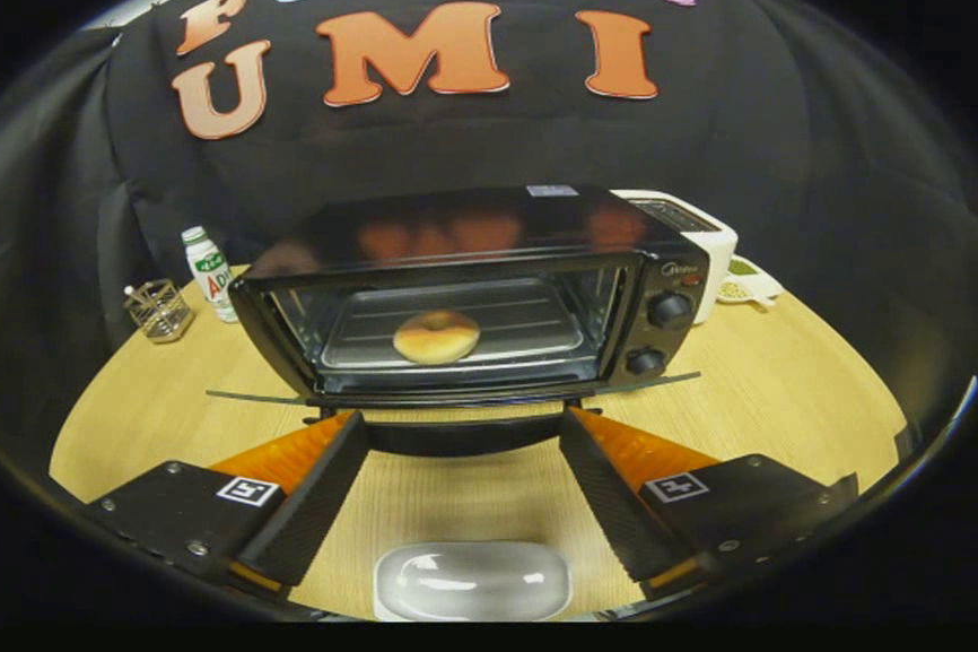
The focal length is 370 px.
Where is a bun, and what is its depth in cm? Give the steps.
Pixel: (437, 337)
Endpoints: (394, 337), (478, 337)
Span in pixels = 478 - 394 = 84 px
Actual span ≈ 7.4 cm
Depth = focal length * actual span / span in pixels = 370 * 7.4 / 84 = 32.6 cm
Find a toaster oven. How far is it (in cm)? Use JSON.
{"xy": [577, 269], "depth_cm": 25.3}
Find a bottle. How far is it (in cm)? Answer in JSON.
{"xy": [201, 252], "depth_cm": 47.0}
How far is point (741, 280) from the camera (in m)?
0.559
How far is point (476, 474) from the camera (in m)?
0.284
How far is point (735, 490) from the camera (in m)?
0.061
